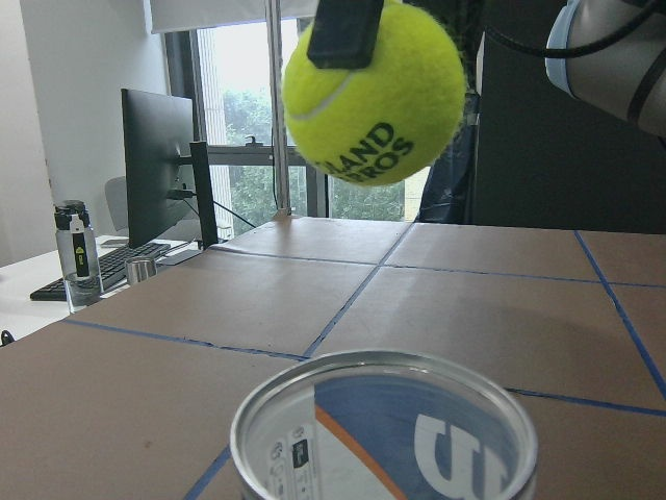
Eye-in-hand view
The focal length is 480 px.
please estimate depth for point column 394, row 65
(Unit: cm) A rough figure will do. Digits only.

15

At what distance from the camera does point column 471, row 63 appear (cm)? A rough figure will do. Digits only.

25

Checking: how far is point column 45, row 173 from my camera right now (cm)? A rough figure will do. Digits only.

207

